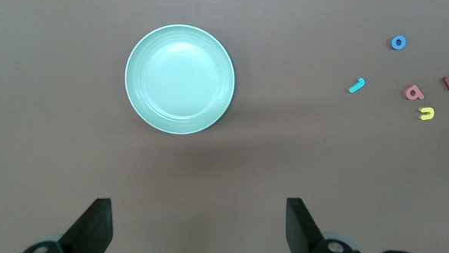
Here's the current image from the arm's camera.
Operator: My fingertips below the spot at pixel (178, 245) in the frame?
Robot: no
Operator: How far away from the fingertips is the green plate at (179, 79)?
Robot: about 39.7 centimeters
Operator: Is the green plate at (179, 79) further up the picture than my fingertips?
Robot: yes
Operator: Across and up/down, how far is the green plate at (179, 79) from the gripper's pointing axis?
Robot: 6.2 centimeters to the left and 5.2 centimeters up
